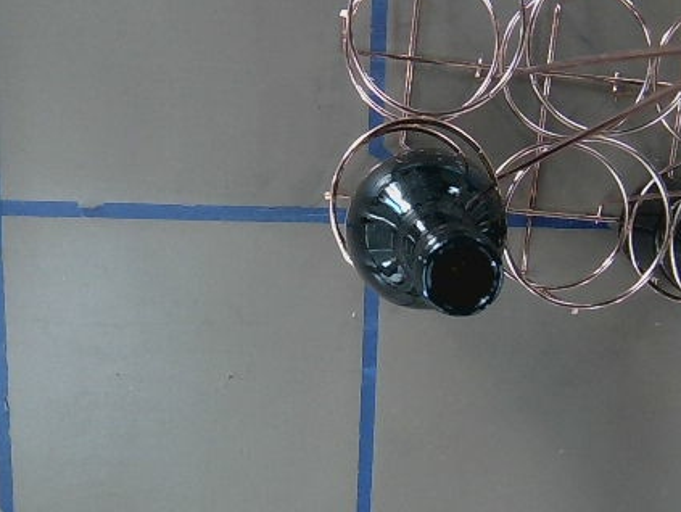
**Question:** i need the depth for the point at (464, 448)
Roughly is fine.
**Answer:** I'd say 0.50 meters.

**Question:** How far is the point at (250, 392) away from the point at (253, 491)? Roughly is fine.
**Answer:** The distance is about 0.07 meters.

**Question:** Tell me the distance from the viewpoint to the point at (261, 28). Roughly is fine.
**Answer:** The camera is 0.47 meters from the point at (261, 28).

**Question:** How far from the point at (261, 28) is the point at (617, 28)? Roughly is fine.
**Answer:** Approximately 0.22 meters.

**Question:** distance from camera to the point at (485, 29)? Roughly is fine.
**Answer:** Maybe 0.47 meters.

